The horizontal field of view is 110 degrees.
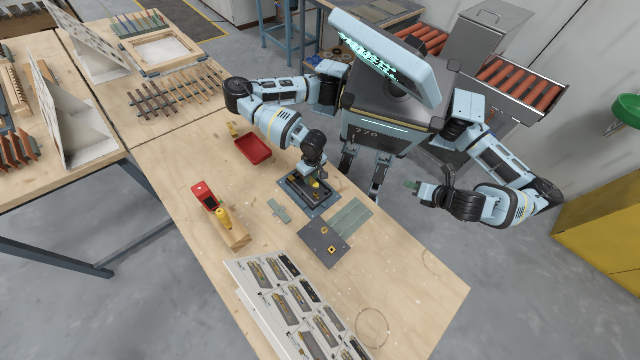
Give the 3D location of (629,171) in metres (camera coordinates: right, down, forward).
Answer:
(2.273, -0.062, 1.652)

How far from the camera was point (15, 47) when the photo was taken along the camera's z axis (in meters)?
1.31

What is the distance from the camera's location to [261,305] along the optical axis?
1.562 ft

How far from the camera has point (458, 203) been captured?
1.901ft

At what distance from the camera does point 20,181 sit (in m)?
0.85

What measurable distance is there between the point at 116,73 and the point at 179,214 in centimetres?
102.5

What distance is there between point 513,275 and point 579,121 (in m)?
1.27

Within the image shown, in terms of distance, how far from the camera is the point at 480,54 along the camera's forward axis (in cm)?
130.7

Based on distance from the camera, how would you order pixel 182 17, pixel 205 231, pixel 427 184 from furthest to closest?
pixel 182 17 → pixel 205 231 → pixel 427 184

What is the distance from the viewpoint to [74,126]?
0.88 m

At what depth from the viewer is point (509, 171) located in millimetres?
723

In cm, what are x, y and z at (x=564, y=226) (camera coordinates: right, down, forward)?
(193.4, 36.8, 177.9)

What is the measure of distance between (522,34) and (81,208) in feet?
11.65

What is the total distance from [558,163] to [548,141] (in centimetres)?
22.0

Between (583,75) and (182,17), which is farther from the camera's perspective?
(182,17)

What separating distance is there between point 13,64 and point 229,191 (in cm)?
149.5

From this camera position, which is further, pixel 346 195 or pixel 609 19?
pixel 609 19

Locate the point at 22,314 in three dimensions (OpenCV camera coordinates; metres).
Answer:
(-1.743, 0.788, 1.318)

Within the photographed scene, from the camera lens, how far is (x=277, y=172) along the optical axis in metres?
0.96

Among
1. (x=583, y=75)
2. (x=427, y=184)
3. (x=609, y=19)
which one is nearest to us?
(x=427, y=184)

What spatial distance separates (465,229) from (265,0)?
12.790 feet

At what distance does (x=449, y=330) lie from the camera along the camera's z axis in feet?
4.71
